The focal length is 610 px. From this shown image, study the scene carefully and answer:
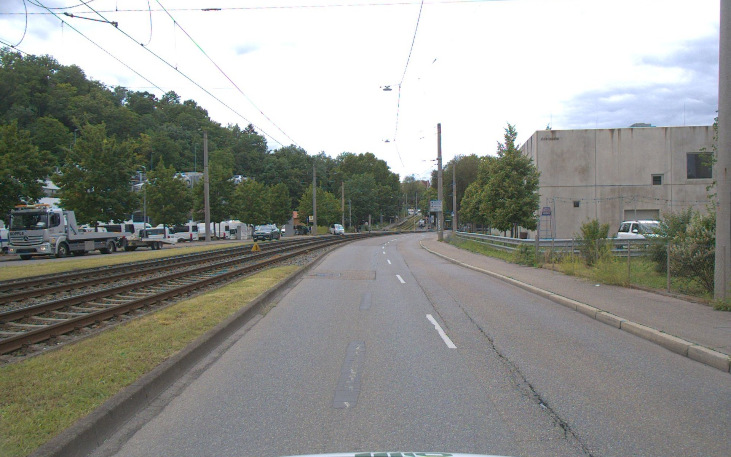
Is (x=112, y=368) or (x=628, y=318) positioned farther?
(x=628, y=318)

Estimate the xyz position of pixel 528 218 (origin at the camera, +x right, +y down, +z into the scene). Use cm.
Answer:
(922, -36, 3607)

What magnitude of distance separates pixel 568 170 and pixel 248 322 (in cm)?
3598

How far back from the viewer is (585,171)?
4168 cm

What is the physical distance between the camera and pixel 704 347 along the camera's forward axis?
7.72m

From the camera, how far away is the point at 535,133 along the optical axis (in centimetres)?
4216

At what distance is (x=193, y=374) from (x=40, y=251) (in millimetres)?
28919

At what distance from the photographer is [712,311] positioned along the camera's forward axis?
420 inches

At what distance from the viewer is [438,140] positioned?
61.0 m

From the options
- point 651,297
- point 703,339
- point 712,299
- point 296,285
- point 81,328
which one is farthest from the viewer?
point 296,285

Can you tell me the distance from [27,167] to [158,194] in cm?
2225

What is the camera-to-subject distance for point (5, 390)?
5.17 meters

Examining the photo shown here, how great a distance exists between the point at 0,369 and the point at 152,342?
5.13 ft

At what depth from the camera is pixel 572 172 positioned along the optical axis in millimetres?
41757

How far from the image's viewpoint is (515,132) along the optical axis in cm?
3716

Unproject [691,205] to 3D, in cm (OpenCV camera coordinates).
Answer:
(933, -55, 1792)

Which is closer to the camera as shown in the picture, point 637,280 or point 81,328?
point 81,328

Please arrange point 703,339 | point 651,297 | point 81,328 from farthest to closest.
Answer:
point 651,297 → point 81,328 → point 703,339

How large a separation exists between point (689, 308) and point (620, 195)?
1276 inches

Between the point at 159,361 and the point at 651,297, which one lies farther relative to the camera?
the point at 651,297

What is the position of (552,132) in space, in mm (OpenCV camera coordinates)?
(12374, -6004, 41975)

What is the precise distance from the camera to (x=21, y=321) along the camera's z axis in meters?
10.1

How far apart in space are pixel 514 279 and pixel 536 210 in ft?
65.6
